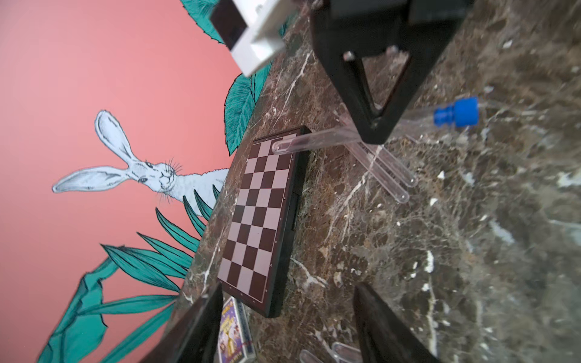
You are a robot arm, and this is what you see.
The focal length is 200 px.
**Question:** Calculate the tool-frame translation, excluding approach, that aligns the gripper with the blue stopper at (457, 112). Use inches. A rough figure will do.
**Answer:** right 4, up 3

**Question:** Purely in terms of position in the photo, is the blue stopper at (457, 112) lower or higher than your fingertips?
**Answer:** higher

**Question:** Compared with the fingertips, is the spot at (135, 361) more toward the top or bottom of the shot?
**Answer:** bottom

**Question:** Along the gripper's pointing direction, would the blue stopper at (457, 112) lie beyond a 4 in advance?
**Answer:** no

